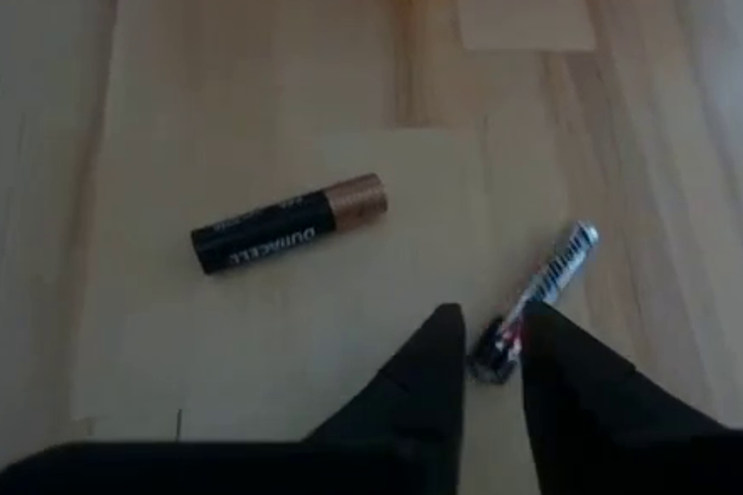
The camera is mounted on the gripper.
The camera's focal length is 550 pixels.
- Forward distance along the approach axis, fingertips to the black Duracell battery?
- 14 mm
- lateral delta fingertips to the black Duracell battery
A: right: 46 mm
B: left: 46 mm
- B
- From the gripper's perspective, how far above or below its aim is the black Duracell battery?
- up: 13 mm
